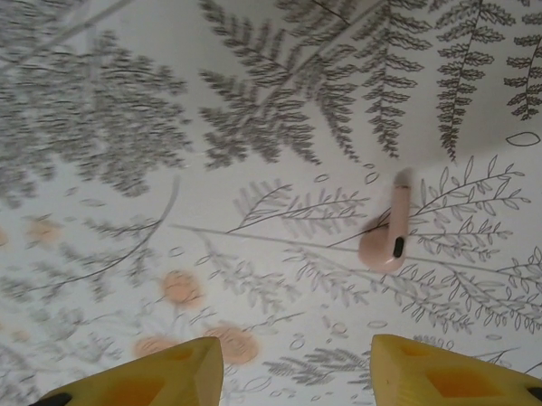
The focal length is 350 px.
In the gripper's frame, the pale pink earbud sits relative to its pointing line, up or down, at 0.010 meters up.
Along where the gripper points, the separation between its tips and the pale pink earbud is 0.039 meters.
